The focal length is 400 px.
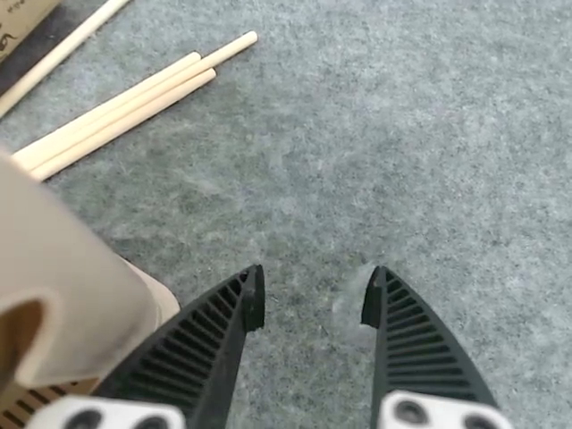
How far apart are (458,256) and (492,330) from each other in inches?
1.34

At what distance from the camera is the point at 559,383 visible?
172 mm

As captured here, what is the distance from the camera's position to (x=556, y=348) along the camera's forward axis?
177mm

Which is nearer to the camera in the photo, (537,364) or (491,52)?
(537,364)

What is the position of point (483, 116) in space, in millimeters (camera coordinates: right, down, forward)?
(105, -49, 213)

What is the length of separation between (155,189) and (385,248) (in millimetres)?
106

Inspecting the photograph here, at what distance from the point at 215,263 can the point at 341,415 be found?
0.078 meters

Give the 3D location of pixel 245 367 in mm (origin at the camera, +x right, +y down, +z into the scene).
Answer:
(-15, 62, 160)

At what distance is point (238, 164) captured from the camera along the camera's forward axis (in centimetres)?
18.8

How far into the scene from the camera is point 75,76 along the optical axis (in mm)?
193

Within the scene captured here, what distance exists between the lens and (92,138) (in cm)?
17.8

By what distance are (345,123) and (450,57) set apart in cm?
7.7

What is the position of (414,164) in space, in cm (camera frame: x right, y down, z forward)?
(6.4, -2.2, 19.9)

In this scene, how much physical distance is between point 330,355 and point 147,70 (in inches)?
6.15

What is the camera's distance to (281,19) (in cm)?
21.7

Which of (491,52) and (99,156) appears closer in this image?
(99,156)

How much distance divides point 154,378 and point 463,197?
165 millimetres

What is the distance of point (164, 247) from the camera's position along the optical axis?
0.172m

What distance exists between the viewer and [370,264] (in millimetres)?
180

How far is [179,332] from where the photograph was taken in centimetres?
9.8
